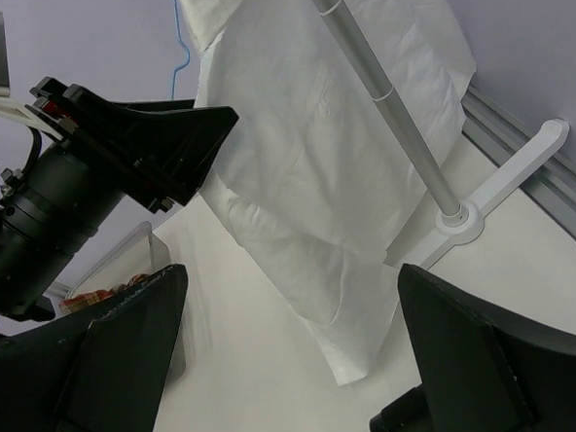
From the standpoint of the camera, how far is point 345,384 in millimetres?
496

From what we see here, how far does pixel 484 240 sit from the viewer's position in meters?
0.495

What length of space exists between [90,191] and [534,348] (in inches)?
10.64

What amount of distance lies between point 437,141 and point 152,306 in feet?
1.535

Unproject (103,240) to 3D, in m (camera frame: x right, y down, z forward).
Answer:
(-0.525, 0.071, 1.087)

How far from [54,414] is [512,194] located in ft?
1.846

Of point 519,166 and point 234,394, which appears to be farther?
point 234,394

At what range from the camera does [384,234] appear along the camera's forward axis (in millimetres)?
457

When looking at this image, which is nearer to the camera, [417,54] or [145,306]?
[145,306]

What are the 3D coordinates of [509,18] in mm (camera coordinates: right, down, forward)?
(273, -244, 465)

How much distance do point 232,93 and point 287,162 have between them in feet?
0.249

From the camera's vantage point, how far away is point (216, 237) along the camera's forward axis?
2.826 ft

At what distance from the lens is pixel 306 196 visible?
0.357 metres

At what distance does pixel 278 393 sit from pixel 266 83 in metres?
0.435

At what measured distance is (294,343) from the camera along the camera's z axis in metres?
0.581

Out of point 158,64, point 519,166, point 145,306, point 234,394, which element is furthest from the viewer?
point 158,64

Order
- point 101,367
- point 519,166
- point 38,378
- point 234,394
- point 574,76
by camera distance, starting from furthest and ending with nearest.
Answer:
1. point 234,394
2. point 519,166
3. point 574,76
4. point 101,367
5. point 38,378

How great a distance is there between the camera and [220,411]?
592 mm

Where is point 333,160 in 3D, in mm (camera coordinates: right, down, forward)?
(45, -55, 376)

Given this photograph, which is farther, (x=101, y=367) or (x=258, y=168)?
(x=258, y=168)

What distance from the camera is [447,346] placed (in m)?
0.104

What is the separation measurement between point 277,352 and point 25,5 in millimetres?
755

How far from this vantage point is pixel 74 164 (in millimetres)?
256
